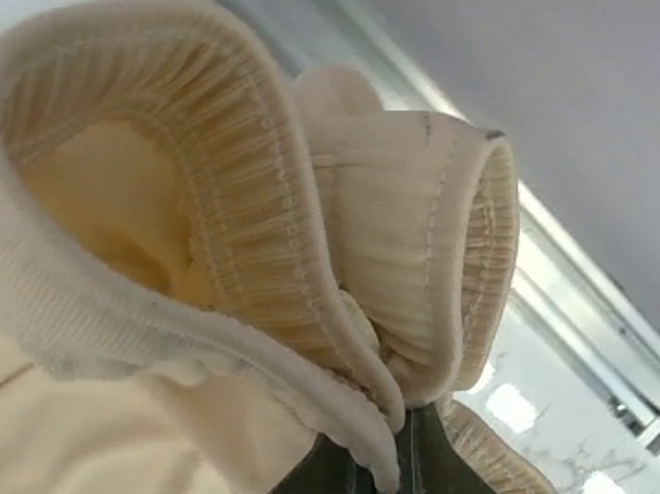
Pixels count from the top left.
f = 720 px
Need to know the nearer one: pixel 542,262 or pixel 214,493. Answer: Pixel 214,493.
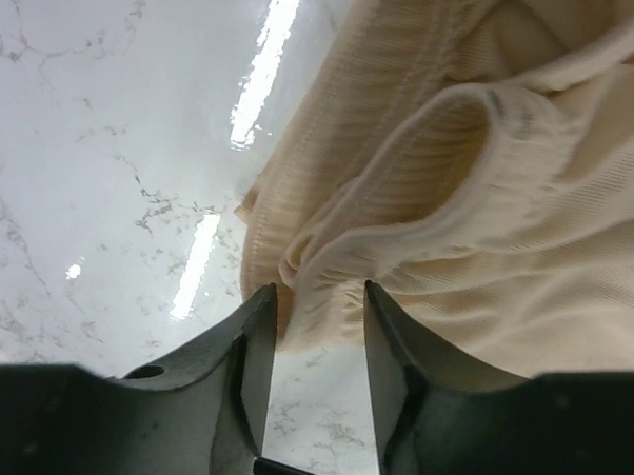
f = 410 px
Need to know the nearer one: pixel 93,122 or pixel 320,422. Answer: Pixel 93,122.
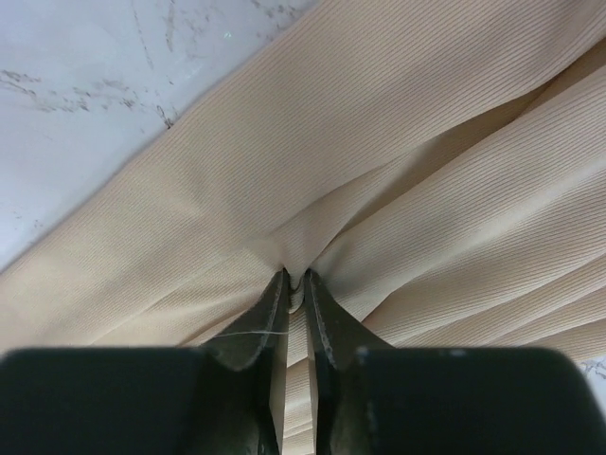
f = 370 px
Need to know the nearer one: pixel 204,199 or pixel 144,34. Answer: Pixel 144,34.
